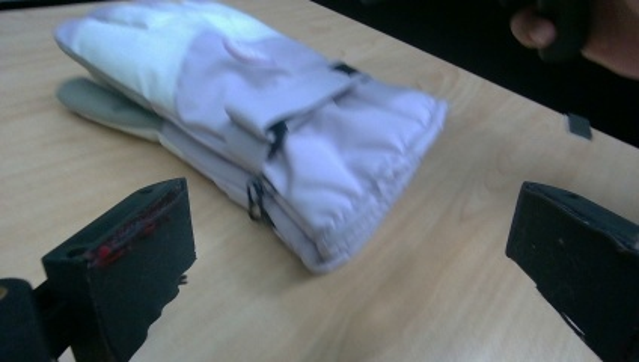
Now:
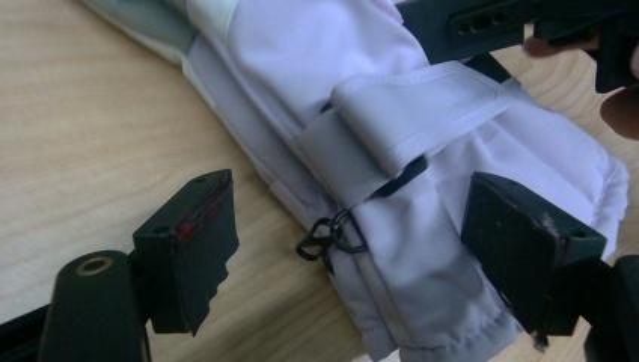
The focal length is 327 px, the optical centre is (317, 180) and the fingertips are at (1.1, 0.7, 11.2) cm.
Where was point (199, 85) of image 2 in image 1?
[173, 147]
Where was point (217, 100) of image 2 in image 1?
[183, 150]
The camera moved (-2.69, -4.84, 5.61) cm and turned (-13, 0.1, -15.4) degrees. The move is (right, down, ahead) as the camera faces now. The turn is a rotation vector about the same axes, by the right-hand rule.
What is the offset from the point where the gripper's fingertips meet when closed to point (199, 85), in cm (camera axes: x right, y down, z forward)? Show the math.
Match in image 1: (173, 147)
Lens distortion: small
Corrected for the turn = (173, 147) rotated by (13, -0.1, 15.4) degrees = (188, 29)
Shift in y = 29 - 85 = -56 px
Pixels from centre = 29 - 180 = -151 px
Depth = (focal length · move down - pixels from centre · move ahead) / shift = (327 · (-4.84) - (-151) · 5.61) / (-56) = (-1582.68 - (-847.11)) / (-56) = -735.57 / (-56) = 13.1 cm
Right of the camera = (x - centre x) · depth / focal length = (199 - 317) · 13.1 / 327 = -4.7 cm
Down from the camera = (y - centre y) · depth / focal length = (85 - 180) · 13.1 / 327 = -3.8 cm
Offset = (right, down, depth) - fingertips = (-4.7, -3.8, 13.1) - (1.1, 0.7, 11.2) = (-5.8, -4.5, 1.9) cm
Would the fingertips close on that exact spot? no
